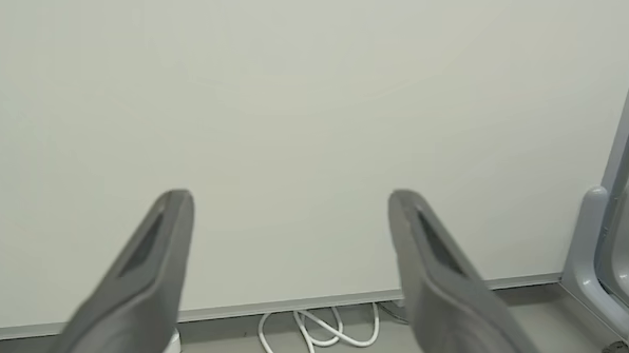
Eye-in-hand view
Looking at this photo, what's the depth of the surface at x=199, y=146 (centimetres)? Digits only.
64.9
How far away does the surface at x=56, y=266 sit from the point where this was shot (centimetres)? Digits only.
68.0
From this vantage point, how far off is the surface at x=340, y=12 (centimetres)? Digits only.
61.5
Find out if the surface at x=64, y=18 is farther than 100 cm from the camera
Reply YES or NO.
NO
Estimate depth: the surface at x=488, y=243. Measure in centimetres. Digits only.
81.6
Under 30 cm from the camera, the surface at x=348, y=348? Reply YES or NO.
NO
